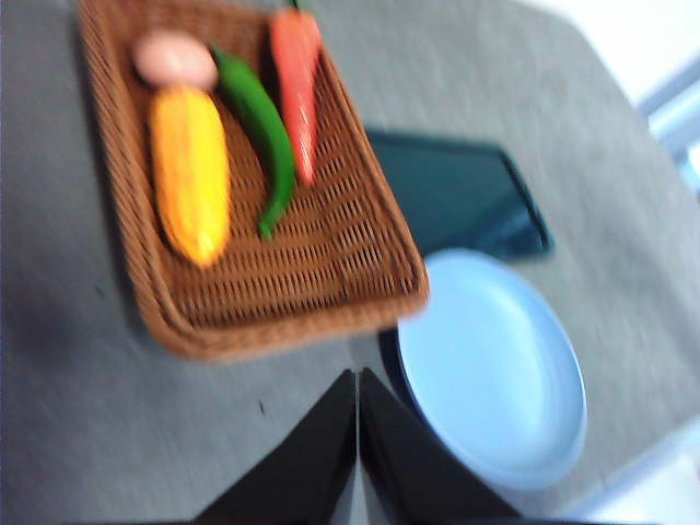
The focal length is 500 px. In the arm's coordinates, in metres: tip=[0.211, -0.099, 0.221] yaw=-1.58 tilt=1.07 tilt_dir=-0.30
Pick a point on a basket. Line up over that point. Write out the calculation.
Basket: pixel (328, 264)
Going straight down, the gripper lands at: (187, 521)
Error right in the picture: about 0.069 m
Error up in the picture: about 0.184 m
Picture right, in the arm's axes = (cos(yaw), sin(yaw)) = (cos(-1.58), sin(-1.58)) = (-0.009, -1.000)
Picture up, in the arm's axes = (-sin(yaw), cos(yaw)) = (1.000, -0.009)
Move = error right * picture right + error up * picture up = 0.069 * (-0.009, -1.000) + 0.184 * (1.000, -0.009) = (0.183, -0.071) m
New position = tip + move = (0.211, -0.099) + (0.183, -0.071) = (0.394, -0.170) m
Distance to move = sqrt(0.183^2 + (-0.071)^2) = 0.196 m
Lined up already (within 0.02 m)? 0.196 >= 0.02, so no
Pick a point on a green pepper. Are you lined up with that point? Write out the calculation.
Green pepper: pixel (261, 126)
Going straight down, the gripper lands at: (187, 521)
Error right in the picture: about -0.008 m (measured parallel to the ground, though from here the point appears right of the landing spot)
Error up in the picture: about 0.272 m
Picture right, in the arm's axes = (cos(yaw), sin(yaw)) = (cos(-1.58), sin(-1.58)) = (-0.009, -1.000)
Picture up, in the arm's axes = (-sin(yaw), cos(yaw)) = (1.000, -0.009)
Move = error right * picture right + error up * picture up = -0.008 * (-0.009, -1.000) + 0.272 * (1.000, -0.009) = (0.272, 0.006) m
New position = tip + move = (0.211, -0.099) + (0.272, 0.006) = (0.483, -0.093) m
Distance to move = sqrt(0.272^2 + 0.006^2) = 0.272 m
Lined up (within 0.02 m)? 0.272 >= 0.02, so no
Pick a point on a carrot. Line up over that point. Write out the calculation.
Carrot: pixel (296, 78)
Going straight down, the gripper lands at: (187, 521)
Error right in the picture: about 0.010 m
Error up in the picture: about 0.315 m
Picture right, in the arm's axes = (cos(yaw), sin(yaw)) = (cos(-1.58), sin(-1.58)) = (-0.009, -1.000)
Picture up, in the arm's axes = (-sin(yaw), cos(yaw)) = (1.000, -0.009)
Move = error right * picture right + error up * picture up = 0.010 * (-0.009, -1.000) + 0.315 * (1.000, -0.009) = (0.315, -0.013) m
New position = tip + move = (0.211, -0.099) + (0.315, -0.013) = (0.526, -0.112) m
Distance to move = sqrt(0.315^2 + (-0.013)^2) = 0.315 m
Lined up already (within 0.02 m)? 0.315 >= 0.02, so no
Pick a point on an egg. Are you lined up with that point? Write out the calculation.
Egg: pixel (173, 57)
Going straight down, the gripper lands at: (187, 521)
Error right in the picture: about -0.082 m
Error up in the picture: about 0.291 m
Picture right, in the arm's axes = (cos(yaw), sin(yaw)) = (cos(-1.58), sin(-1.58)) = (-0.009, -1.000)
Picture up, in the arm's axes = (-sin(yaw), cos(yaw)) = (1.000, -0.009)
Move = error right * picture right + error up * picture up = -0.082 * (-0.009, -1.000) + 0.291 * (1.000, -0.009) = (0.292, 0.079) m
New position = tip + move = (0.211, -0.099) + (0.292, 0.079) = (0.503, -0.020) m
Distance to move = sqrt(0.292^2 + 0.079^2) = 0.302 m
Lined up (within 0.02 m)? 0.302 >= 0.02, so no
